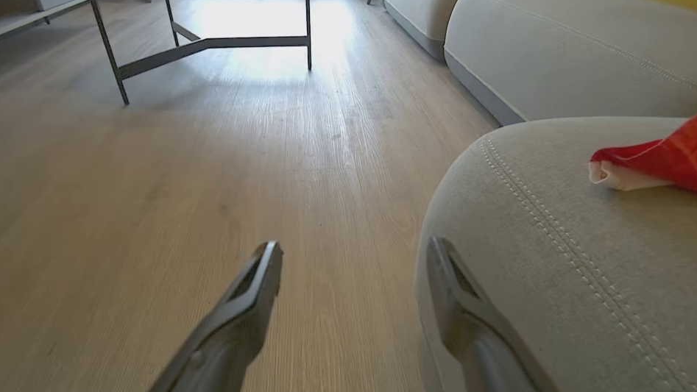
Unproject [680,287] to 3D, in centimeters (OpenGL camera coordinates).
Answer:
(17.0, -4.7, -18.3)

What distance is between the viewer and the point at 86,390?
0.483 meters

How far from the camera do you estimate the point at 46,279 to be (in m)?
0.630

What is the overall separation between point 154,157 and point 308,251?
1.781 ft

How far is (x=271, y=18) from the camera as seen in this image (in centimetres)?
224.3

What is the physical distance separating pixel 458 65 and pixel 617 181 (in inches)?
47.87

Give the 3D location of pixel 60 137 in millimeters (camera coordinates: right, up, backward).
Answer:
(-814, 164, -1025)

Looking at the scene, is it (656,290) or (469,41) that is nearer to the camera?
(656,290)

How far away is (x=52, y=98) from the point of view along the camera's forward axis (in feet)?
4.072

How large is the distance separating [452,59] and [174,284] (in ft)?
4.027

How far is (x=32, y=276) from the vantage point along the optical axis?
2.083 feet

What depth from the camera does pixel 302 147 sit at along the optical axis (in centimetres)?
101.0

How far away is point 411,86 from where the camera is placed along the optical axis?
1398mm

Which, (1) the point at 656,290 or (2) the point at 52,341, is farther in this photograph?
(2) the point at 52,341

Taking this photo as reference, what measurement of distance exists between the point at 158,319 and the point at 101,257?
0.665ft

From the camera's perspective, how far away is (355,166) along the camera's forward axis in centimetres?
93.9

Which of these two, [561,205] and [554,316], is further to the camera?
[561,205]

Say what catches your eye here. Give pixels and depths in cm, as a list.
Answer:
- seat [616, 309]: 19.3 cm
